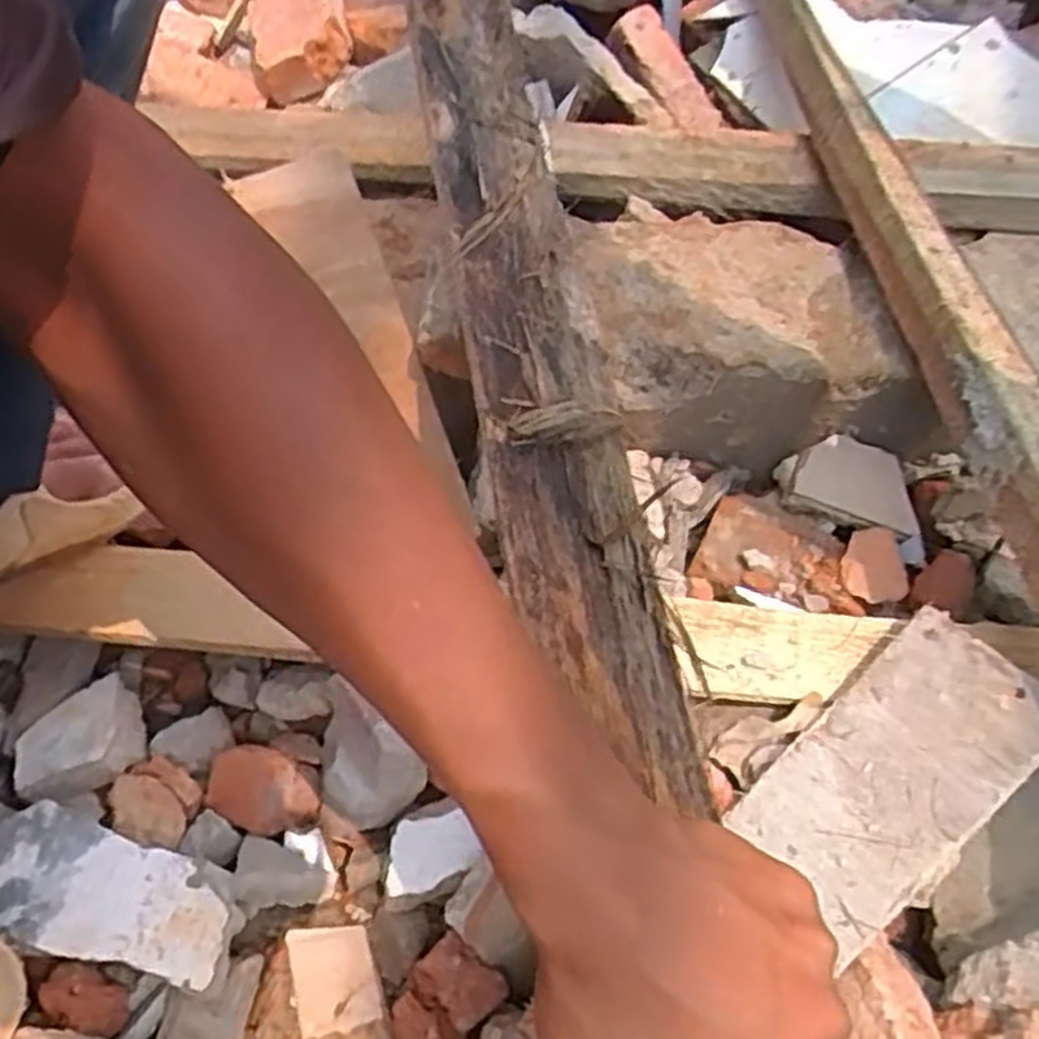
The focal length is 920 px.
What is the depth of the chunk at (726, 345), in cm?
66.4
